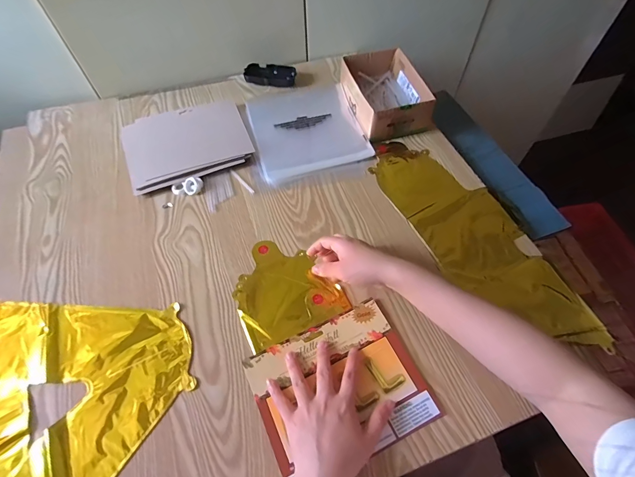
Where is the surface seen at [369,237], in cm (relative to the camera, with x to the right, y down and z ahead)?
(8.3, -0.1, 54.2)

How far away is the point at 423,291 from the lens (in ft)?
1.267

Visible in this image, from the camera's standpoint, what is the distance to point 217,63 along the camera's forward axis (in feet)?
2.449

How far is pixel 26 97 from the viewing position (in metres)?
0.787

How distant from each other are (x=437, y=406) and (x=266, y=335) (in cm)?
22.9

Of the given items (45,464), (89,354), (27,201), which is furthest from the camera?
(27,201)

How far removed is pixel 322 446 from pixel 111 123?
27.54 inches

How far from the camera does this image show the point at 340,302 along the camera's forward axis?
0.479 metres

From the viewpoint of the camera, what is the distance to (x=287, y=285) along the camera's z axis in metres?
0.492

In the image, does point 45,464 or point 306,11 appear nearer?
point 45,464

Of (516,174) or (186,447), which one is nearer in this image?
(186,447)

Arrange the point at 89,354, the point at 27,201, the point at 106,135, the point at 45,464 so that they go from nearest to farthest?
the point at 45,464
the point at 89,354
the point at 27,201
the point at 106,135

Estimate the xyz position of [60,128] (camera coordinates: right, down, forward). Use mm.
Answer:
(-510, -217, 690)

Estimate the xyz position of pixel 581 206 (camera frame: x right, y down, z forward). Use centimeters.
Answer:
(73.4, -8.7, 93.8)

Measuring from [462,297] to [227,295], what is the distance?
0.313 m

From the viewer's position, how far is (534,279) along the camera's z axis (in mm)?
488

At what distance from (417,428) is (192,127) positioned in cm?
62.6

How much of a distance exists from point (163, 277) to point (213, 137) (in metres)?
0.292

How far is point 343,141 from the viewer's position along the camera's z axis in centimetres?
66.3

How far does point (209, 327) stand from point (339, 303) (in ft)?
0.593

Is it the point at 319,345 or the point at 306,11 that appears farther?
the point at 306,11

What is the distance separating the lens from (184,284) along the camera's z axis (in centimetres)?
50.3

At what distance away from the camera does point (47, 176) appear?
2.019ft
